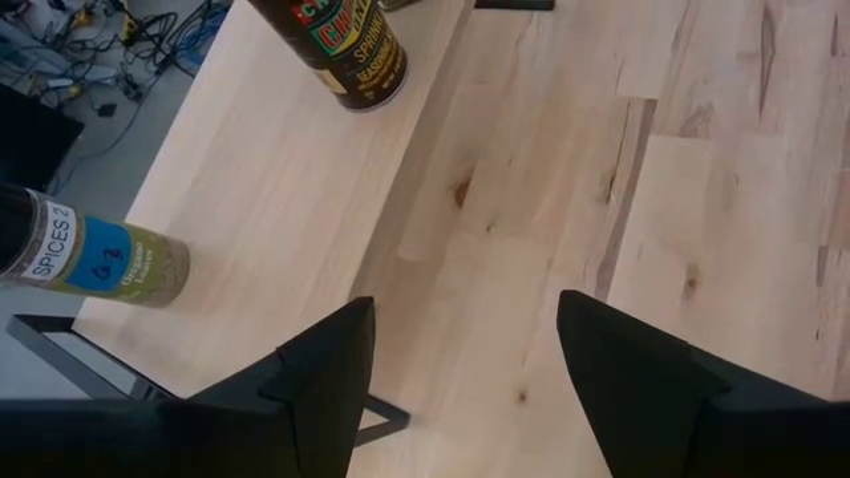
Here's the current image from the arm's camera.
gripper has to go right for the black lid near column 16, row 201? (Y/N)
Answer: N.
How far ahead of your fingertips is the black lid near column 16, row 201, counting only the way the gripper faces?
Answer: Approx. 8.7 centimeters.
